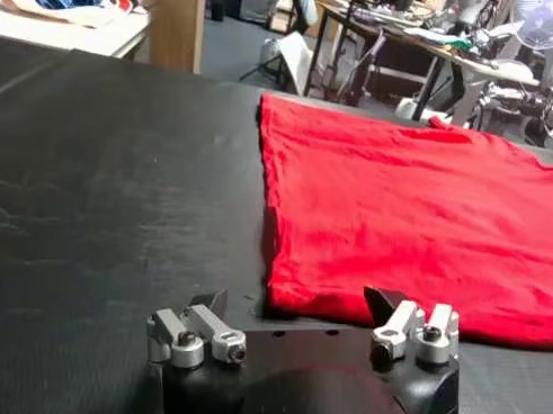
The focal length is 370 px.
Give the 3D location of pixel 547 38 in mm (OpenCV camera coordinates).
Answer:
(1114, -690, 1484)

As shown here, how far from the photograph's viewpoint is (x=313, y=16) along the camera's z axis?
3538 millimetres

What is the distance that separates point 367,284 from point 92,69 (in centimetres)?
47.4

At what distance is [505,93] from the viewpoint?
1893mm

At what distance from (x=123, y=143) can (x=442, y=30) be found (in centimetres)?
309.7

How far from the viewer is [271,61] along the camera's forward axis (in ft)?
11.72

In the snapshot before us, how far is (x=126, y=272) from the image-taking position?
23.7 cm

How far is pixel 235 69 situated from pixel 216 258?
141.54 inches

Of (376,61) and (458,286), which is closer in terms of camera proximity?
(458,286)

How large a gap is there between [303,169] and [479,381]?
255mm

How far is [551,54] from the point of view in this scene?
1.83 metres

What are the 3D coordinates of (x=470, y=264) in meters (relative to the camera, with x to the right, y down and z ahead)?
(0.170, 0.051, 0.320)

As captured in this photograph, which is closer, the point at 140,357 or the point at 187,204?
the point at 140,357

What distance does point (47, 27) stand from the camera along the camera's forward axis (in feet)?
2.10

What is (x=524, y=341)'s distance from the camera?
26.1 centimetres

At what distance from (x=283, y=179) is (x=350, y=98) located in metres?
2.10

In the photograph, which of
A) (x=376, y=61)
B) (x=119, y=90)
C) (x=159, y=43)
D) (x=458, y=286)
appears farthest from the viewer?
(x=376, y=61)

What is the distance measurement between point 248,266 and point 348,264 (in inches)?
3.09

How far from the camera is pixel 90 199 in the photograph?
0.946 ft

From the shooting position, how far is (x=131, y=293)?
0.737 feet

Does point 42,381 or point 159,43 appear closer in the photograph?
point 42,381

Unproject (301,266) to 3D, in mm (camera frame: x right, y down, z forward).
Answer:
(18, 43, 270)

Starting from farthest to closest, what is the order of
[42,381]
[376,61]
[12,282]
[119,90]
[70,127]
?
[376,61] → [119,90] → [70,127] → [12,282] → [42,381]
